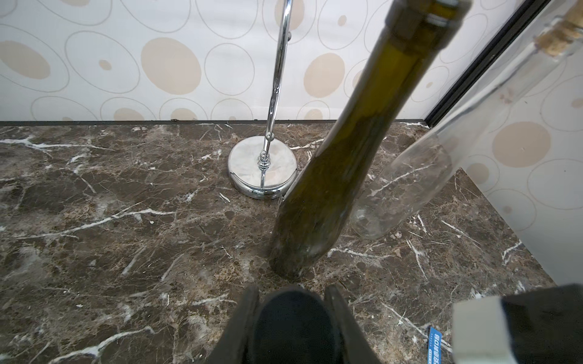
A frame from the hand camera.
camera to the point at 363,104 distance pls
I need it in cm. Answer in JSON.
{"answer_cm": 11.2}
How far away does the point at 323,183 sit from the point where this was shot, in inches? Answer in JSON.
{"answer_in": 6.2}
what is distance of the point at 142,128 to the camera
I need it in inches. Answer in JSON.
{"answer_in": 16.9}
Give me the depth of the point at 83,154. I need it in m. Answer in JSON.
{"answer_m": 0.372}
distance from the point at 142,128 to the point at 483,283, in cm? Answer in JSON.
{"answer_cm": 73.2}
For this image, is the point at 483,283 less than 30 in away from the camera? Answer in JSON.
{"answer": true}
